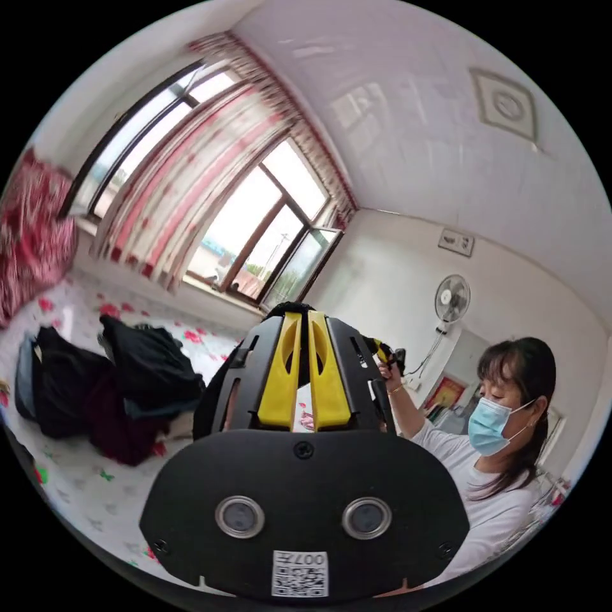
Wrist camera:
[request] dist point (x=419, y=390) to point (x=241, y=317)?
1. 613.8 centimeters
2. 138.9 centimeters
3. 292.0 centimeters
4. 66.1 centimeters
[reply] 3
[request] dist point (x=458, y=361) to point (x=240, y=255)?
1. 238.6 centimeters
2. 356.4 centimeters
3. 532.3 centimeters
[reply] 2
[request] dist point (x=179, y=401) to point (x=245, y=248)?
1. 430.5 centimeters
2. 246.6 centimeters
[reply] 2
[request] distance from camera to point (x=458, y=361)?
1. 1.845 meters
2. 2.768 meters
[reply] 1
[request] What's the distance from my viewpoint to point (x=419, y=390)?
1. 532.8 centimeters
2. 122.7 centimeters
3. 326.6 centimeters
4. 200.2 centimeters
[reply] 4
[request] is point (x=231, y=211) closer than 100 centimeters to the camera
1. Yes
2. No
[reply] 2
